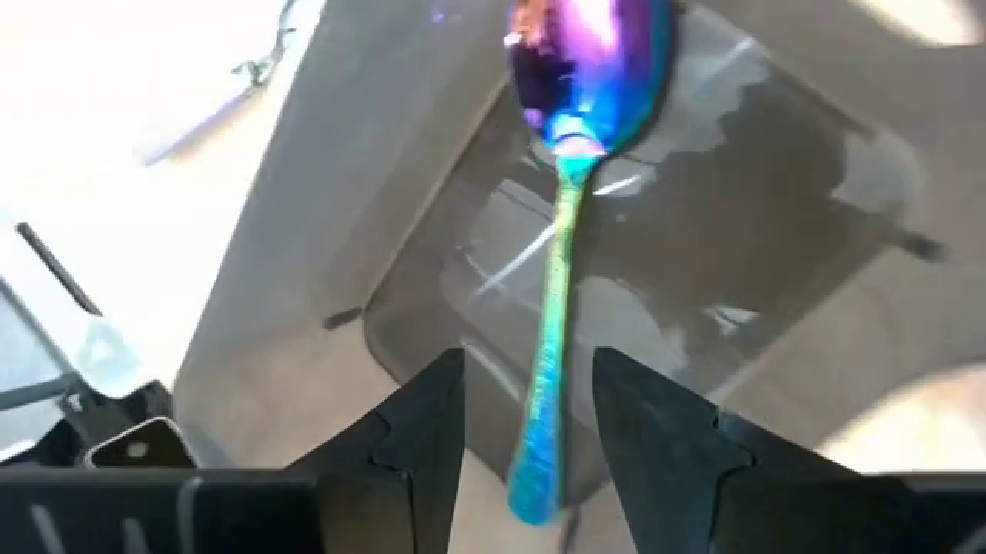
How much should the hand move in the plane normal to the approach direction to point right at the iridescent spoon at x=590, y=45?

0.014 metres right / 0.067 metres up

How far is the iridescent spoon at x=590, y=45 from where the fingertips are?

0.077 metres

